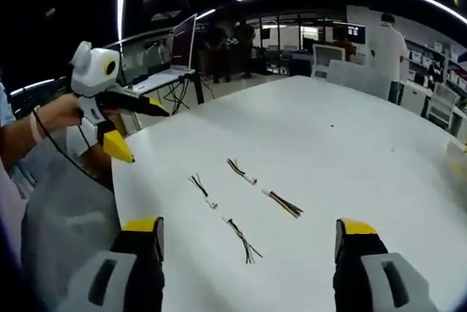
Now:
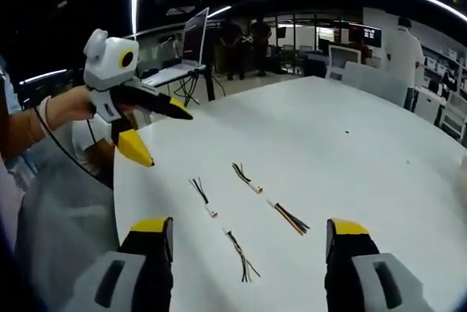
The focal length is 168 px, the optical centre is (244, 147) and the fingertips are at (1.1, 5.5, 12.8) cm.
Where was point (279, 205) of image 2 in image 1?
[273, 193]
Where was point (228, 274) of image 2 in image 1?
[232, 258]
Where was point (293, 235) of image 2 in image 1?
[288, 218]
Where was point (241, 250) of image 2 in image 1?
[243, 235]
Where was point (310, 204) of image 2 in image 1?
[302, 191]
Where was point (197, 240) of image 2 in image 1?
[200, 229]
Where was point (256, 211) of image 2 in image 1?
[252, 200]
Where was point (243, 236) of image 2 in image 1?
[243, 223]
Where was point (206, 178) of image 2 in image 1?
[204, 174]
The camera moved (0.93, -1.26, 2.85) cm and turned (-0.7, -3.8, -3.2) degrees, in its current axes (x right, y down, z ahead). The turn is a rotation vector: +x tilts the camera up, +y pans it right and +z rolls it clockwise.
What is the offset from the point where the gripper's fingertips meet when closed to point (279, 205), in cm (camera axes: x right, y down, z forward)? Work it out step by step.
In image 1: (273, 193)
Lens distortion: too large to triangulate
Depth ≈ 25.3 cm
Right of the camera ≈ 5.5 cm
Down from the camera ≈ 9.3 cm
From the fingertips = (right, down, depth) − fingertips = (5.5, 9.3, 25.3) − (1.1, 5.5, 12.8) = (4.4, 3.8, 12.5) cm
If I closed now, would that point be between the fingertips? no
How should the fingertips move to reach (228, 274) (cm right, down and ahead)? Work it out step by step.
In image 1: (232, 258)
Lens distortion: too large to triangulate
Depth ≈ 16.8 cm
Right of the camera ≈ -2.1 cm
Down from the camera ≈ 16.2 cm
From the fingertips = (right, down, depth) − fingertips = (-2.1, 16.2, 16.8) − (1.1, 5.5, 12.8) = (-3.2, 10.7, 4.0) cm
If I closed now, would that point be between the fingertips? no
